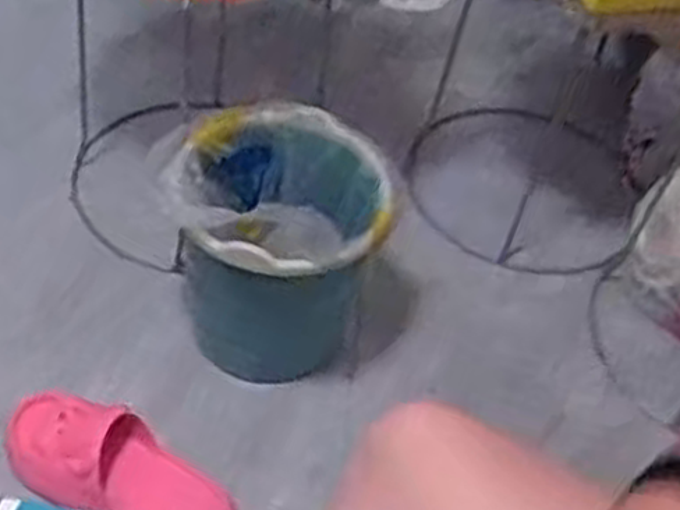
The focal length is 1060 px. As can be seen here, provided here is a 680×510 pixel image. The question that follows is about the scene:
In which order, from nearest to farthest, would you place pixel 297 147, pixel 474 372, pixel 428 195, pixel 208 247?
1. pixel 208 247
2. pixel 297 147
3. pixel 474 372
4. pixel 428 195

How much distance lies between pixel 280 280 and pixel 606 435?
46.8 centimetres

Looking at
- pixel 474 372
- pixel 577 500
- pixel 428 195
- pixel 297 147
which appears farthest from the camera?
pixel 428 195

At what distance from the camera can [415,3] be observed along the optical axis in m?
1.97

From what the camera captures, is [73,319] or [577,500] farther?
[73,319]

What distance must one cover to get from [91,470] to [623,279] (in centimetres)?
78.9

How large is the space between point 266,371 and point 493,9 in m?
1.04

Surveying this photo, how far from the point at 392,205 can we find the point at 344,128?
0.14 m

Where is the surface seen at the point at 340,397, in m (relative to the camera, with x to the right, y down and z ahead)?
(0.000, 0.173, 1.284)

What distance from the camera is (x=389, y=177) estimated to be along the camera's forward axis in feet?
3.90

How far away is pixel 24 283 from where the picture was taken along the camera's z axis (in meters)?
1.34

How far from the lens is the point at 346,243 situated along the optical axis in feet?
3.64

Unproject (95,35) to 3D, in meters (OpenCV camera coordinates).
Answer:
(-0.412, -0.370, 1.752)

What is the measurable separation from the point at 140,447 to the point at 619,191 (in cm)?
83.3

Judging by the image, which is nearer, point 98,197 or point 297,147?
point 297,147

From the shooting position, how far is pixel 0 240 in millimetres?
1356

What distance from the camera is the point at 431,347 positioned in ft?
4.38

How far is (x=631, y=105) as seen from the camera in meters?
1.76

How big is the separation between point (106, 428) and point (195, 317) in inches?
7.73

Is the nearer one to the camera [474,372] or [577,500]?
[577,500]

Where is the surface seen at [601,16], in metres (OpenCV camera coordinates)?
(0.307, -0.282, 1.264)

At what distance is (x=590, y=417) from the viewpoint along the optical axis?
1.32 meters

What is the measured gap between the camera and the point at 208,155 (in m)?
1.21
